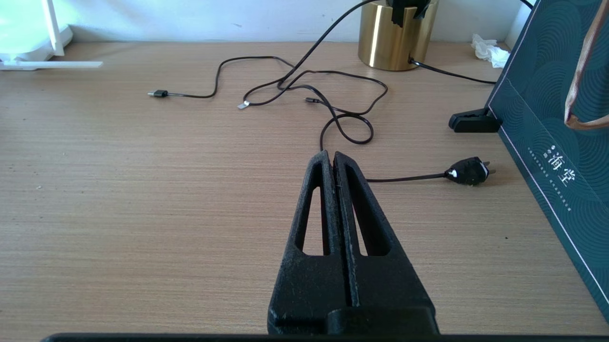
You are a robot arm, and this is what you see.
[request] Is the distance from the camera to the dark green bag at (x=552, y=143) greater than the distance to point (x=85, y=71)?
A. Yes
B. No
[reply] B
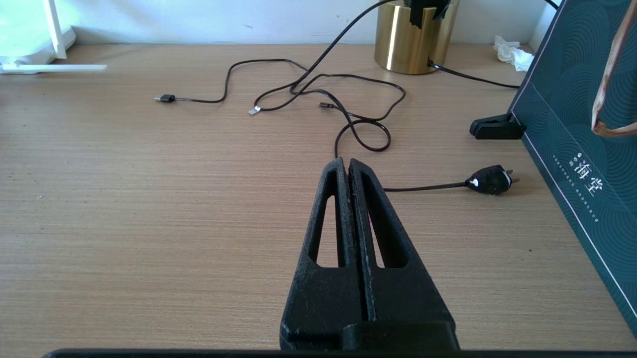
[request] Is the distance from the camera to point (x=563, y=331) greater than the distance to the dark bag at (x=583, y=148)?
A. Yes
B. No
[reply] B
